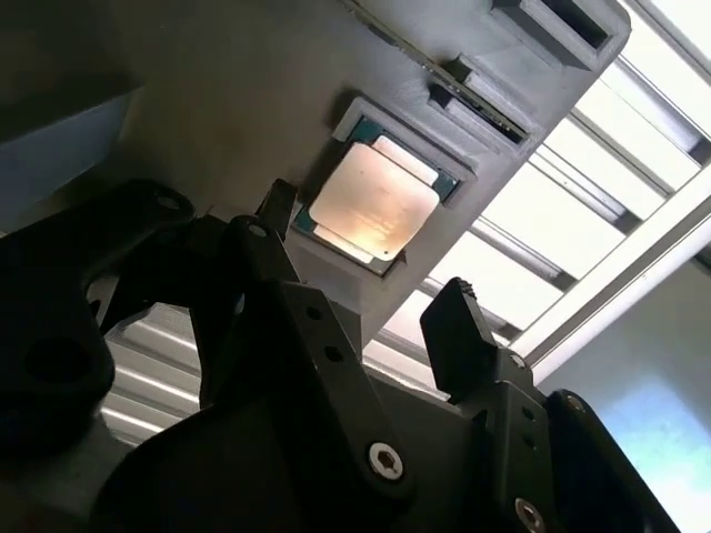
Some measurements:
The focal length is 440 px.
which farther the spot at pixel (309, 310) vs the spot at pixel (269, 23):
spot at pixel (269, 23)
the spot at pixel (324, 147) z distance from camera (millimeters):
176
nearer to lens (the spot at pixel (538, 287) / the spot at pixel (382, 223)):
spot at pixel (382, 223)
